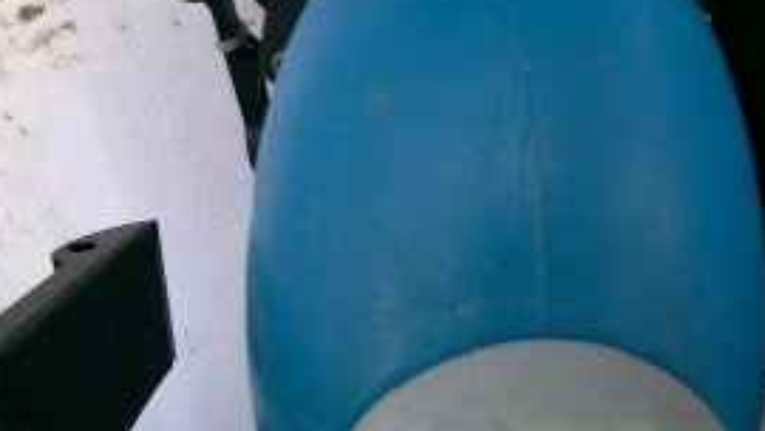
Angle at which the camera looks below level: 73°
